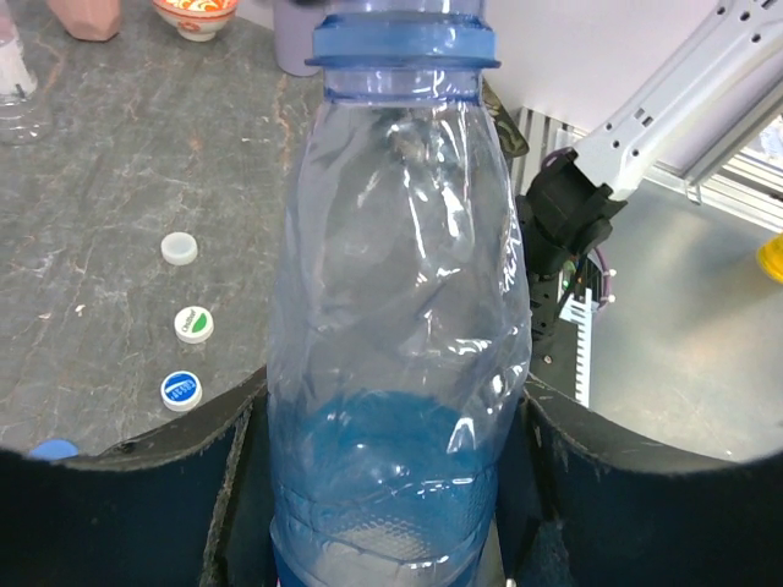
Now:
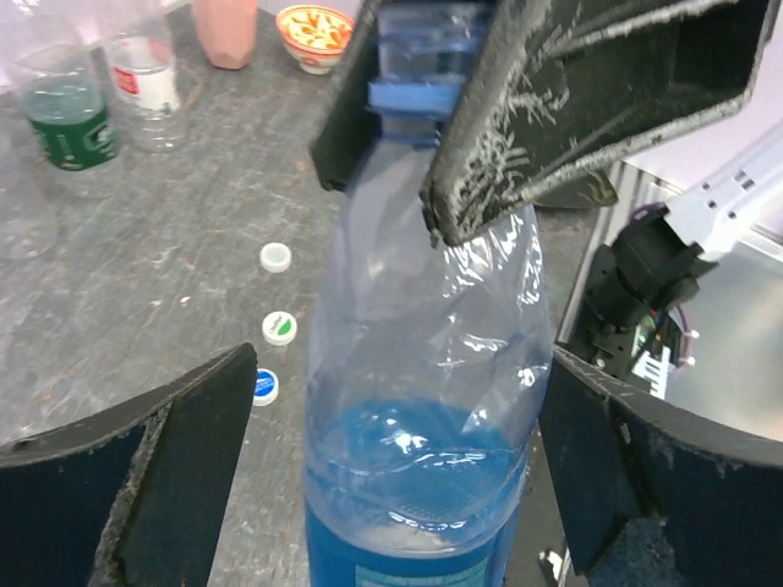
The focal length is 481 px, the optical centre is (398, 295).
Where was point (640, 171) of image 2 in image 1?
[547, 118]
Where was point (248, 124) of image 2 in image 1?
[128, 103]
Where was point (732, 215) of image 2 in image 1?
[635, 153]
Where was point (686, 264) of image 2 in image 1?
[599, 206]
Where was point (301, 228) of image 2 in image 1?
[204, 213]
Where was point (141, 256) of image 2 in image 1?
[18, 265]
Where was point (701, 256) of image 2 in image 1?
[611, 196]
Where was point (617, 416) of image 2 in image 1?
on the gripper
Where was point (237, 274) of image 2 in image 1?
[138, 272]
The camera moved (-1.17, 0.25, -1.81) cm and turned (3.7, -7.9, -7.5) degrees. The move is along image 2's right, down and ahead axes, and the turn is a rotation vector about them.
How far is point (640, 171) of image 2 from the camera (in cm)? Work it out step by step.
Match in image 1: (547, 118)
Lens distortion: small
Without the rotation = (547, 118) rotated by (-3.7, 7.9, 7.5) degrees = (640, 169)
Disparity in y = 169 - 171 = -2 px, too small to triangulate
Depth: about 74.8 cm
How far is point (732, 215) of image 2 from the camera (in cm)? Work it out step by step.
Match in image 1: (635, 153)
Lens distortion: small
Without the rotation = (635, 153) rotated by (-3.7, 7.9, 7.5) degrees = (736, 214)
Disparity in x = 736 - 732 = 4 px, too small to triangulate
Depth: about 40.6 cm
